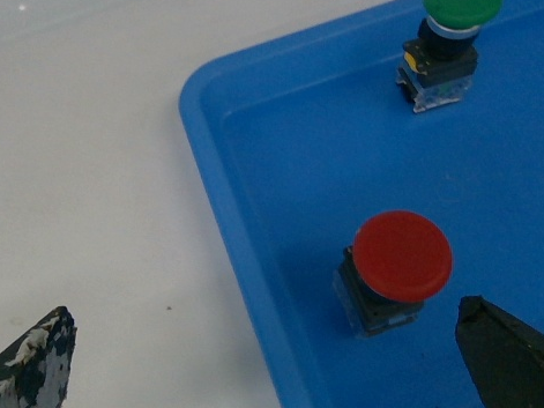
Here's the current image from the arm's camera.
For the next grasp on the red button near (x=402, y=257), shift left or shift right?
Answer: Right.
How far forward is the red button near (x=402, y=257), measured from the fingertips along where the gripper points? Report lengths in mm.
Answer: 76 mm.
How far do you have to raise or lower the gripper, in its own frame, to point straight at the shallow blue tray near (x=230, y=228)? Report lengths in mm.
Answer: 63 mm down.
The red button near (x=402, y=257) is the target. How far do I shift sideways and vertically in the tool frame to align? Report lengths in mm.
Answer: 61 mm right, 37 mm down.
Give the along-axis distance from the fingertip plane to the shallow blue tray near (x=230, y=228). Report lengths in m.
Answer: 0.14 m.
